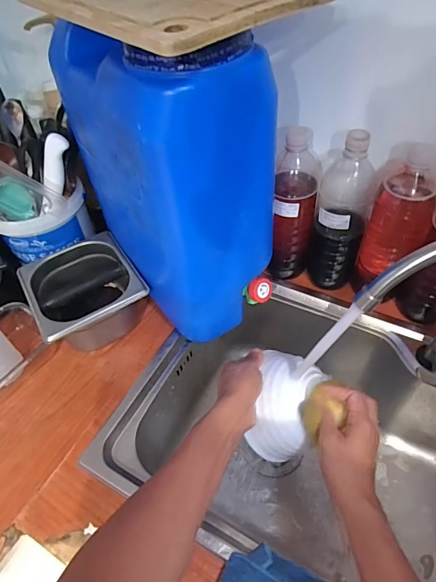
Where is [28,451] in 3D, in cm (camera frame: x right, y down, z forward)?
(-26.1, 22.1, 53.7)

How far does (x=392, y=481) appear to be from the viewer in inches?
26.09

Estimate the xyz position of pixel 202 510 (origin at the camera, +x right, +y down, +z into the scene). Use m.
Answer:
(-0.014, 0.207, 0.369)

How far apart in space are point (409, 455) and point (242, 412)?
0.382 meters

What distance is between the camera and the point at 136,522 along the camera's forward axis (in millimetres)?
328

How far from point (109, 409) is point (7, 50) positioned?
72.2 centimetres

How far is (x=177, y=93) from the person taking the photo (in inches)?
13.94

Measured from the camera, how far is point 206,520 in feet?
1.572

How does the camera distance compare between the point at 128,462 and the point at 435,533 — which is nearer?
the point at 128,462

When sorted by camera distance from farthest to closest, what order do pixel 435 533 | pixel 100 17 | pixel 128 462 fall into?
pixel 435 533, pixel 128 462, pixel 100 17

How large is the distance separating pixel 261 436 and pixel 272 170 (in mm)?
336

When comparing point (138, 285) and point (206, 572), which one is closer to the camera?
point (206, 572)

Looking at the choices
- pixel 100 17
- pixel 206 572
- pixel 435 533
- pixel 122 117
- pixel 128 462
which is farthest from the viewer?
pixel 435 533

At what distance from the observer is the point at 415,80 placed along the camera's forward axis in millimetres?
471

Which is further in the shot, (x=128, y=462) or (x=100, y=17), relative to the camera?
(x=128, y=462)

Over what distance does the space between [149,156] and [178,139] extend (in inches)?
1.31

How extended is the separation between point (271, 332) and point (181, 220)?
416 mm

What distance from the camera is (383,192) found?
529 mm

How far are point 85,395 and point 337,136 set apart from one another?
531mm

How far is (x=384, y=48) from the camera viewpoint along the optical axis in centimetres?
46.8

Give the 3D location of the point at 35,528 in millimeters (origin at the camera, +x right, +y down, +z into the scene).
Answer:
(-224, 291, 478)

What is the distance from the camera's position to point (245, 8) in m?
0.310

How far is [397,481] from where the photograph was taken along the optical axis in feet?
2.158
